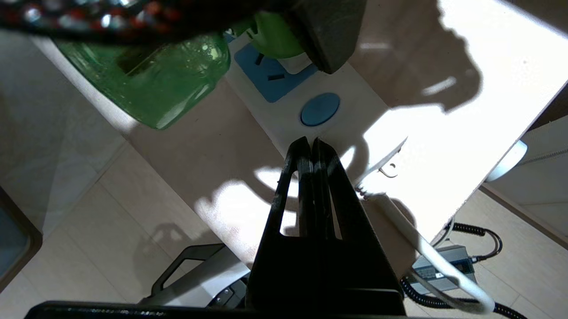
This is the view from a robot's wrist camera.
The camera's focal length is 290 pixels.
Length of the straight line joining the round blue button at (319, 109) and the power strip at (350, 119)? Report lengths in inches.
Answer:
0.6in.
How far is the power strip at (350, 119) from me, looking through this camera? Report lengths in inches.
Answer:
5.2in.
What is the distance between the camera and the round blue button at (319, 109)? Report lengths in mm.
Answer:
135mm.
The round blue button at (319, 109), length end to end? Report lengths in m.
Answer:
0.021m.
